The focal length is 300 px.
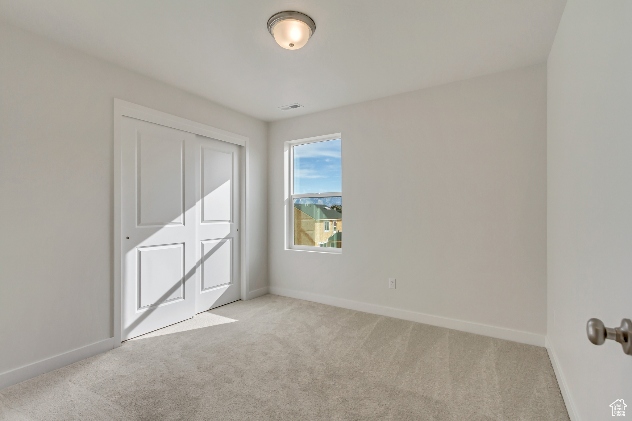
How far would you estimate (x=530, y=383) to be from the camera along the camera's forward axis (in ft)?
6.97

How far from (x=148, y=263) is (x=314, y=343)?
73.5 inches

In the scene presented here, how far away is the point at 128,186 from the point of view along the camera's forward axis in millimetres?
2891

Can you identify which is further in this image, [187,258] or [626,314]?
[187,258]

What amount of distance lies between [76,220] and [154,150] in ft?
3.25

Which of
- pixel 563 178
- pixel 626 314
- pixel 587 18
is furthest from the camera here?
pixel 563 178

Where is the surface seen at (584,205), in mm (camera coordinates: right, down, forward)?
(1415, -26, 1573)

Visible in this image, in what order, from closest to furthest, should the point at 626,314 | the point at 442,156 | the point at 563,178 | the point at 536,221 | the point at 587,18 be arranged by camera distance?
1. the point at 626,314
2. the point at 587,18
3. the point at 563,178
4. the point at 536,221
5. the point at 442,156

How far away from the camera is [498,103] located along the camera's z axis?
9.53 ft

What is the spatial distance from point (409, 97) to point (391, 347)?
104 inches

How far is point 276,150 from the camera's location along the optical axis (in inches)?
178

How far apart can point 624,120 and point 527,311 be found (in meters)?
2.29

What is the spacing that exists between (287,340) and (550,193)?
267 cm

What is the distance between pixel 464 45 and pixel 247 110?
2.66 meters

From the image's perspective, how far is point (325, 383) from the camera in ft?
7.00

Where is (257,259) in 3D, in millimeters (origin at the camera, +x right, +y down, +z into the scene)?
(-868, 724, 4398)

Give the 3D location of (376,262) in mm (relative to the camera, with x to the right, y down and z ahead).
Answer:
(733, 634, 3621)

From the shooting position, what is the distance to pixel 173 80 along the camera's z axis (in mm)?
3094

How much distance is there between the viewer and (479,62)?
2.73 m

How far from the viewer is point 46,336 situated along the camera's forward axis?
2.32 m

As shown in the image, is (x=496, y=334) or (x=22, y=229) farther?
(x=496, y=334)

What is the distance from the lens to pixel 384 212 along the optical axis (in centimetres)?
356
